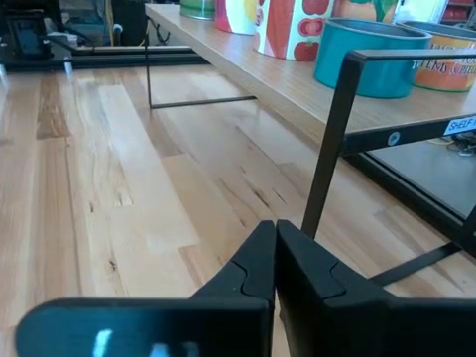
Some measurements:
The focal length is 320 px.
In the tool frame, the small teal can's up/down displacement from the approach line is 69mm up.
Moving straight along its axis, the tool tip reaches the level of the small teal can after 93mm.
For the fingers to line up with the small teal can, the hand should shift 47mm right.
